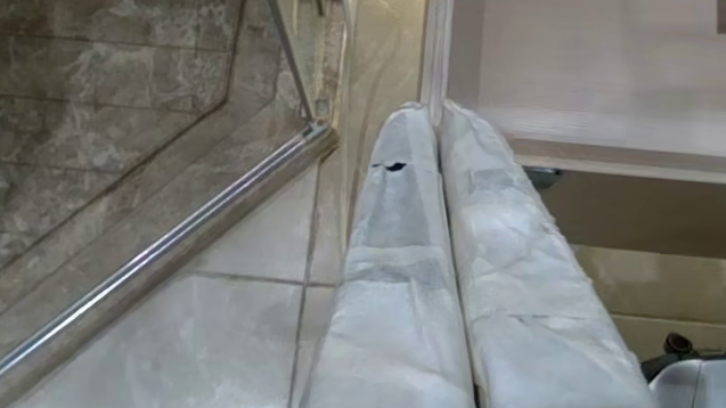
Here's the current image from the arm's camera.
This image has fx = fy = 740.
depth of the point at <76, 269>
0.788 meters
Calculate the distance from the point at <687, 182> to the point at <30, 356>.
0.644 meters
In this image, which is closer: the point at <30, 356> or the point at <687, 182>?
The point at <687, 182>
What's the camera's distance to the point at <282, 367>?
0.787 meters
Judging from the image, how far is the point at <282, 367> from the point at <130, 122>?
0.317 meters
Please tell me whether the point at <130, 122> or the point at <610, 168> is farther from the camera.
The point at <130, 122>
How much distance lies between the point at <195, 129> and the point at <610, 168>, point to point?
0.544 meters
